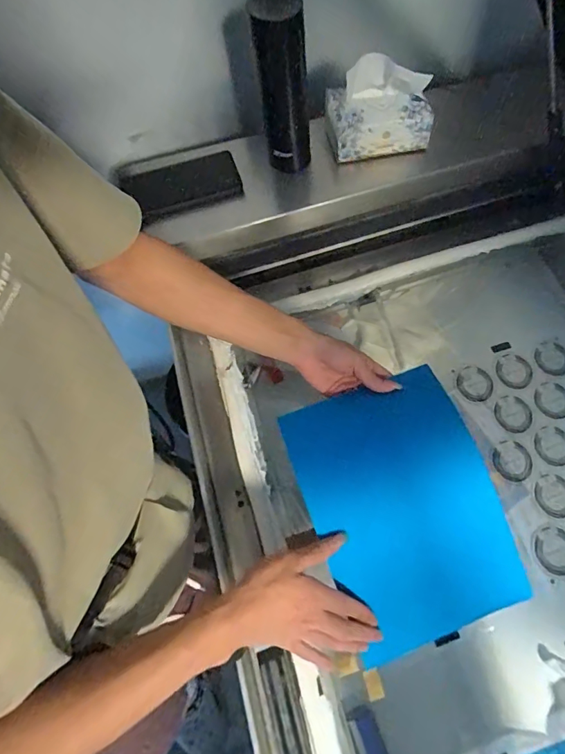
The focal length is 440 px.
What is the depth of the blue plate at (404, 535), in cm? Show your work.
Opposite edges: (355, 389), (448, 635)
Real size ≈ 33.0 cm
Size in pixels = √((448 - 355)² + (635 - 389)²) = 263 px
Distance from the camera = focal length · real size / size in pixels = 440 · 33.0 / 263 = 55.2 cm
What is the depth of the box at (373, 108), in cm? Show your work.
Opposite edges: (379, 52), (379, 158)
Real size ≈ 15.1 cm
Size in pixels = 158 - 52 = 106 px
Distance from the camera = focal length · real size / size in pixels = 440 · 15.1 / 106 = 62.7 cm
